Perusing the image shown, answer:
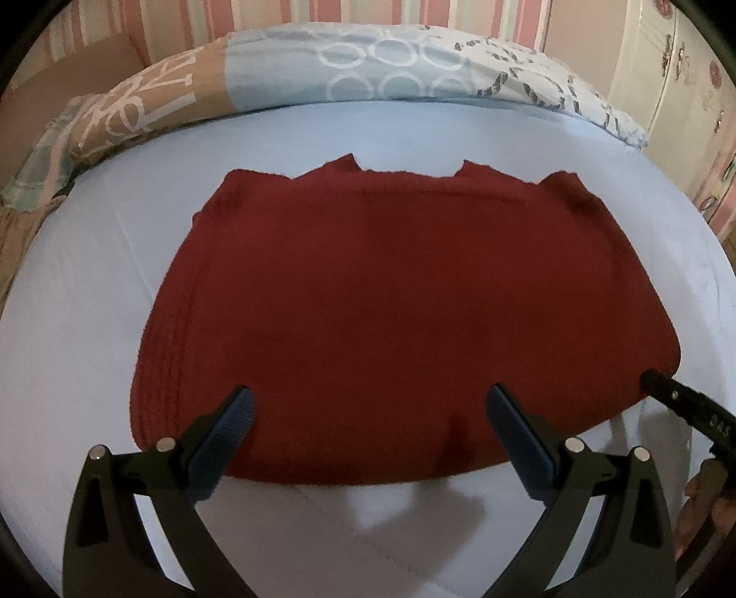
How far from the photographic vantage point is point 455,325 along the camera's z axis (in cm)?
15.2

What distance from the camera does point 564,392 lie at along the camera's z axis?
12.8 centimetres

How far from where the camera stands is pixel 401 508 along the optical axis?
12.5cm

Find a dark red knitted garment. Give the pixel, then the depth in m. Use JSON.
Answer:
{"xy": [391, 299], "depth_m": 0.160}

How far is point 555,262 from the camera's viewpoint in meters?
0.185

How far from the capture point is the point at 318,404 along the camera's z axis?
0.125 metres

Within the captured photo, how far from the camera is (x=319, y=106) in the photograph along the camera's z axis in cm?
43.7

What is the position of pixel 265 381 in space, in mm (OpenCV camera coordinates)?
(-51, 39, 129)

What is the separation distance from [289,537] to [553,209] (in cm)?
34.0

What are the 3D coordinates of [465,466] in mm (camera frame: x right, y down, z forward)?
(50, 84, 122)

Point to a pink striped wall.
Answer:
(321,14)

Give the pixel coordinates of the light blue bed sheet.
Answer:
(92,299)

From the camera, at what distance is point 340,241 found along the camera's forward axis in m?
0.187

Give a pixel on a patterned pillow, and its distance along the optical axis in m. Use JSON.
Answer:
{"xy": [368, 69], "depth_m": 0.400}

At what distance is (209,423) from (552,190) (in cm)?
34.8

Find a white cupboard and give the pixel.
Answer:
[666,69]

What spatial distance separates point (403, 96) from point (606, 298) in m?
0.509

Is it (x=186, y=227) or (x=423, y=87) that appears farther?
(x=423, y=87)

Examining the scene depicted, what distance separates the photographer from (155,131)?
42.9cm

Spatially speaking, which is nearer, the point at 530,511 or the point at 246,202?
the point at 530,511

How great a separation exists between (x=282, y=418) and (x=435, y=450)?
0.240ft

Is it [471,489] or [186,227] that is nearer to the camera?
[471,489]
